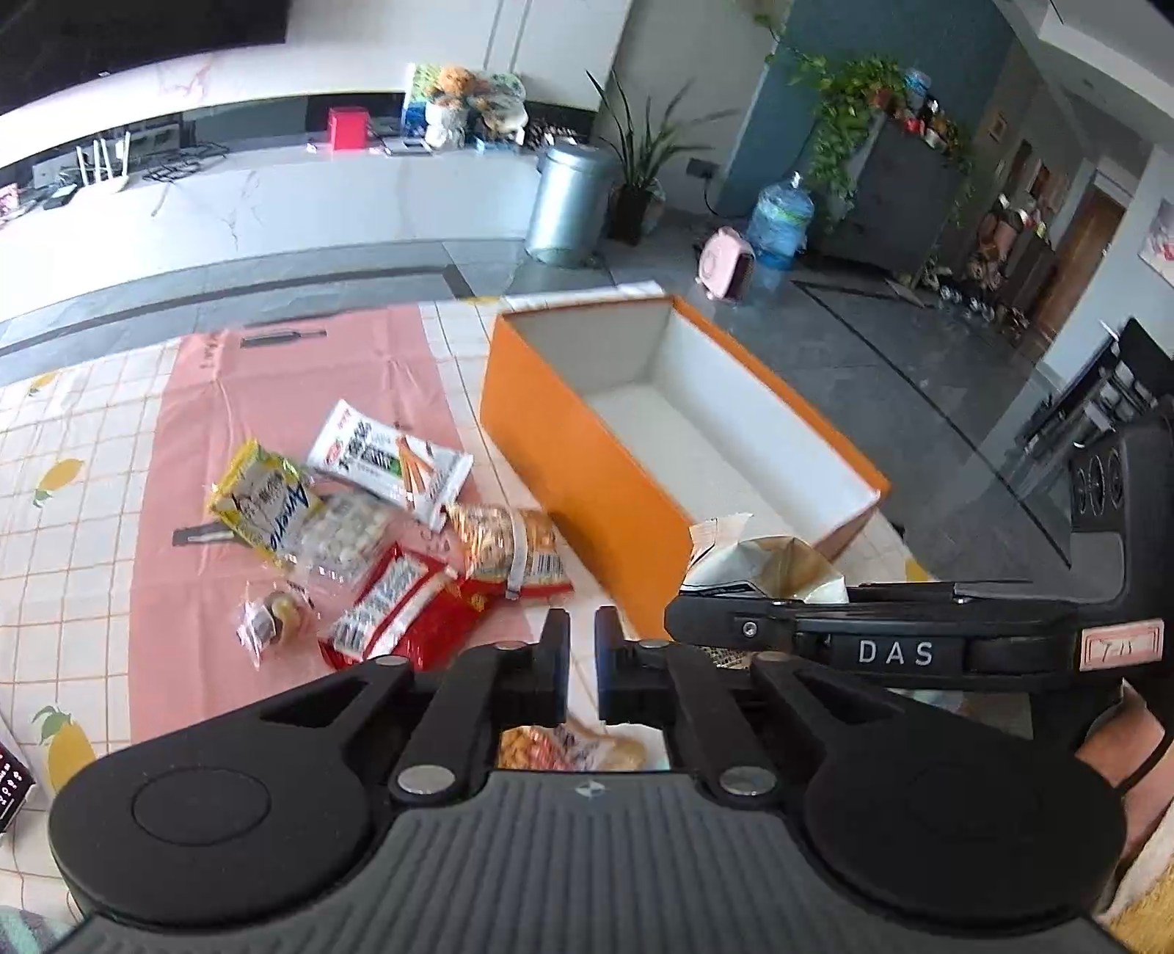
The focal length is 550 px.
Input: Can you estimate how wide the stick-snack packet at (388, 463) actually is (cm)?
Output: I'd say 5.3 cm.
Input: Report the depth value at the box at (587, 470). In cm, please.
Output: The box at (587, 470) sits about 37.9 cm away.
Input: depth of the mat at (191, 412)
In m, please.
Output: It's 0.405 m away.
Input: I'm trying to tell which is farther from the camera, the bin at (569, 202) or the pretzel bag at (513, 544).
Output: The bin is the farther one.
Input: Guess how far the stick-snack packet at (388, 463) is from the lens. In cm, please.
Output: The camera is 40.4 cm from the stick-snack packet at (388, 463).
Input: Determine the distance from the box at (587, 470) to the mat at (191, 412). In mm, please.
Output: It comes to 372 mm.
